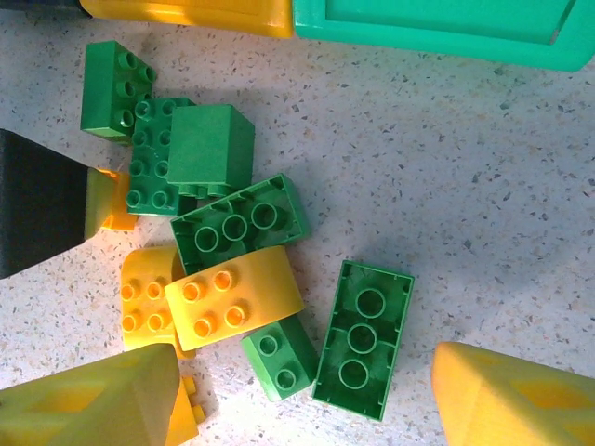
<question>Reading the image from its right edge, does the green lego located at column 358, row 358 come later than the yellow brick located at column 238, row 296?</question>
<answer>No</answer>
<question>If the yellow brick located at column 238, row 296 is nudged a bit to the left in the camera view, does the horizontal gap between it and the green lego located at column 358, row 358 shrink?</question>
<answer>No</answer>
